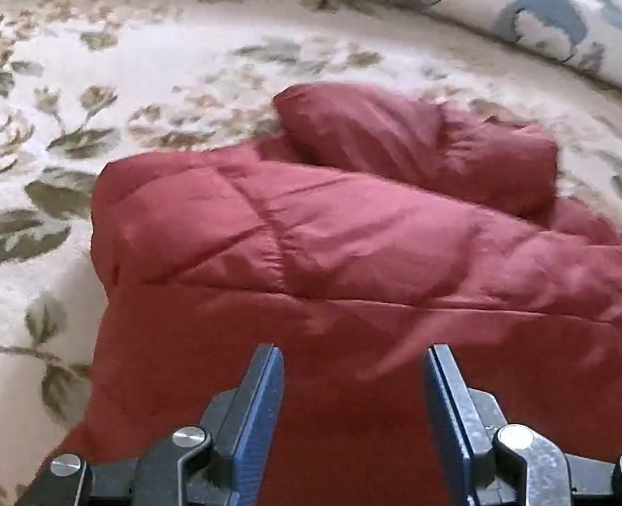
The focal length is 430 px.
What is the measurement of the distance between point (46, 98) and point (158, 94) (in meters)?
0.118

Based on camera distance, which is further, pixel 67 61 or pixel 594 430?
pixel 67 61

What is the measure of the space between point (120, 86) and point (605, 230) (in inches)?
19.22

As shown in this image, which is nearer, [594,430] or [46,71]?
[594,430]

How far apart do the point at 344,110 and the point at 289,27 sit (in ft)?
0.895

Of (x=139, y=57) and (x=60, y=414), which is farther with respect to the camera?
(x=139, y=57)

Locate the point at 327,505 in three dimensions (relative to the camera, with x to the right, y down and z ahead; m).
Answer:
(0.004, 0.091, 0.135)

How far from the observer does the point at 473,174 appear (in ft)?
1.040

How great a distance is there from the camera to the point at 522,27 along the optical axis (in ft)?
1.994

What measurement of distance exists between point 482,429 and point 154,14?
568 mm

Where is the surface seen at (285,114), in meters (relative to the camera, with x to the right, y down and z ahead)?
(-0.020, -0.106, 0.314)

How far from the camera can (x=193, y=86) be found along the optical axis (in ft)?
1.267

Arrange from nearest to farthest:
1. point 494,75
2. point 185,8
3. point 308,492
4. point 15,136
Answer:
point 308,492 → point 15,136 → point 185,8 → point 494,75

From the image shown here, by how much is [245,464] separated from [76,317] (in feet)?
0.689

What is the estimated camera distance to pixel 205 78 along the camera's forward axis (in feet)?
1.302

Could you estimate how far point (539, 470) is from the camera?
6.2 centimetres

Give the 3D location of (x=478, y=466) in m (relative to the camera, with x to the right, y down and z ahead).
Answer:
(0.031, 0.041, 0.069)

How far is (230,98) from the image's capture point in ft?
1.260

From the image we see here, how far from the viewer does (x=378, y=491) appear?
136 mm

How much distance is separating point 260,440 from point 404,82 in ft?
1.534

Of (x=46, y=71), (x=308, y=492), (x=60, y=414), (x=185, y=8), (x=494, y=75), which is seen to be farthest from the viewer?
(x=494, y=75)

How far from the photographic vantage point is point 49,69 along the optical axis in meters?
0.362

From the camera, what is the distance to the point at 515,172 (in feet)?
1.060
